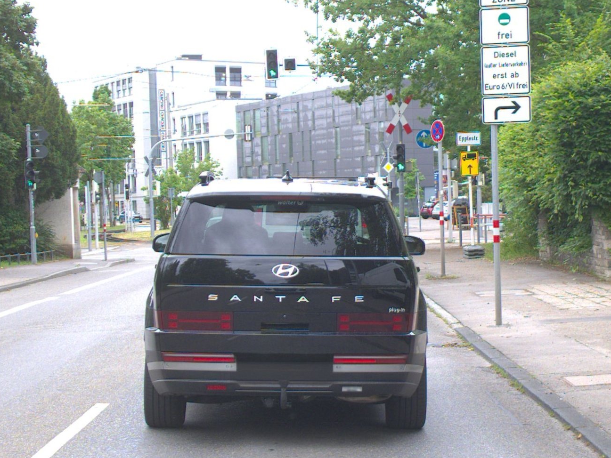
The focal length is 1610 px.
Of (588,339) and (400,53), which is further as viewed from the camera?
(400,53)

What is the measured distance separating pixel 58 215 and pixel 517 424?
47386 millimetres

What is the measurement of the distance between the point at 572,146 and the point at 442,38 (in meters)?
17.1

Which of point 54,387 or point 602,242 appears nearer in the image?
point 54,387

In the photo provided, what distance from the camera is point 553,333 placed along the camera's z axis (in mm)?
18341

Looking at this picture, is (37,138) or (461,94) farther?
(37,138)

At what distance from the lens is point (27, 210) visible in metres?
54.1

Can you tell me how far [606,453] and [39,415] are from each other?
4.10m

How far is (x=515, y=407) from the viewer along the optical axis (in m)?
12.4

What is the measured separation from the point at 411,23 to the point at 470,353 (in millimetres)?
27102

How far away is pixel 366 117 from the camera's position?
1953 inches

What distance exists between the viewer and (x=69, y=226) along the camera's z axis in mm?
57691

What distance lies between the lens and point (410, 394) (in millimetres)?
9969

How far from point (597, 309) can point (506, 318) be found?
5.49 ft

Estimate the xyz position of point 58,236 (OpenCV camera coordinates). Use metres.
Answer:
(-8.38, 0.25, 54.90)

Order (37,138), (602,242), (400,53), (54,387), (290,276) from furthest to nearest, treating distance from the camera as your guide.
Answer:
(37,138), (400,53), (602,242), (54,387), (290,276)

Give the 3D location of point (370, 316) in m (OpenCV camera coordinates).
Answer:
(0.39, 0.52, 9.71)

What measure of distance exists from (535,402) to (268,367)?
12.4 feet

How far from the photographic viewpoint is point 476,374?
14.9m

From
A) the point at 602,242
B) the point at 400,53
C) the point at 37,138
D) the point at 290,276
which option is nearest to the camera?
the point at 290,276

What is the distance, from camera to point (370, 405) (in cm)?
981

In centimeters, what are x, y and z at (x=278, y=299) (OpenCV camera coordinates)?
(-16, 42, 973)

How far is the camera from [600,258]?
1169 inches
